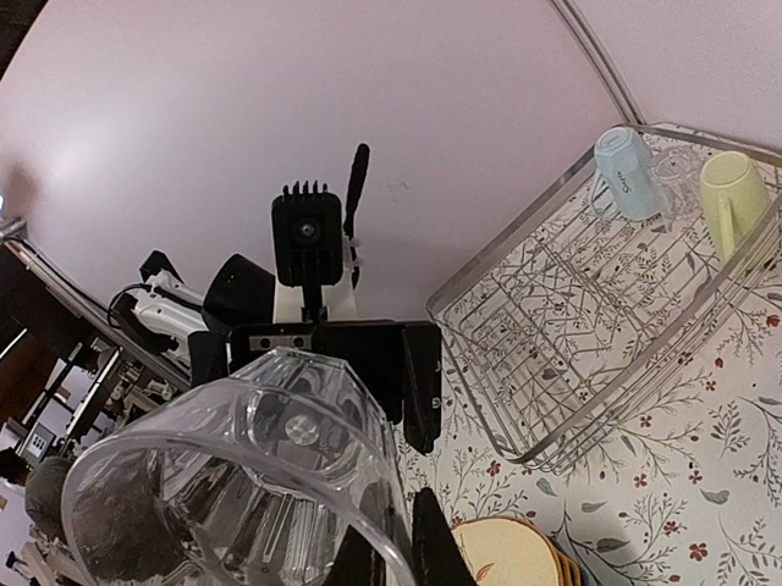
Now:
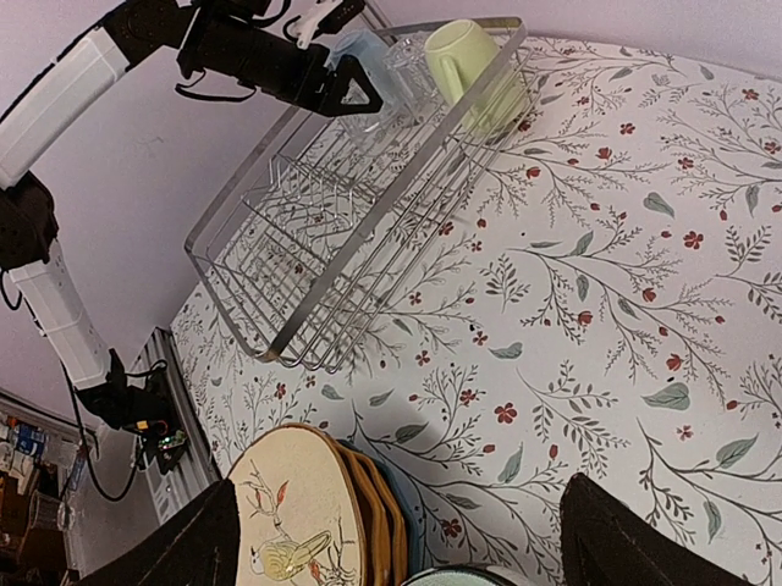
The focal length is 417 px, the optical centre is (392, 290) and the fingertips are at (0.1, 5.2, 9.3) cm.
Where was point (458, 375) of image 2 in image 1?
[668, 506]
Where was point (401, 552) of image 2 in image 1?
out of view
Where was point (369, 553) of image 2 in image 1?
out of view
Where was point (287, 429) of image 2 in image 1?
[511, 521]
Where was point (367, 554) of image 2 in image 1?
out of view
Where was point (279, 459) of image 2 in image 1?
[490, 542]
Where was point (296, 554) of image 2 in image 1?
out of view
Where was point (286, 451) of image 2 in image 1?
[500, 538]
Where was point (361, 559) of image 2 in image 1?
out of view
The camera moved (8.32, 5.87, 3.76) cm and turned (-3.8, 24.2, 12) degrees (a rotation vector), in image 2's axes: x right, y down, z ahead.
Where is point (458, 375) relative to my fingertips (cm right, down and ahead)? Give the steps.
Match in image 1: (668, 506)
Lens distortion: too large to triangulate
Estimated depth ≈ 33.3 cm
Right of the camera ≈ 5.4 cm
Down from the camera ≈ 6.9 cm
Offset = (right, down, depth) - fingertips = (5.4, 6.9, 33.3) - (0.1, 5.2, 9.3) = (5.3, 1.7, 24.0) cm
Would closing now pinch that exact spot? no
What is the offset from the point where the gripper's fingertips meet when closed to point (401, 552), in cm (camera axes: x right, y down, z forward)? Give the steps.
Match in image 1: out of view, so can't triangulate
Estimated depth ≈ 24.5 cm
Right of the camera ≈ 0.6 cm
Down from the camera ≈ 17.8 cm
Offset = (right, down, depth) - fingertips = (0.6, 17.8, 24.5) - (0.1, 5.2, 9.3) = (0.5, 12.6, 15.2) cm
Would closing now pinch that exact spot? no
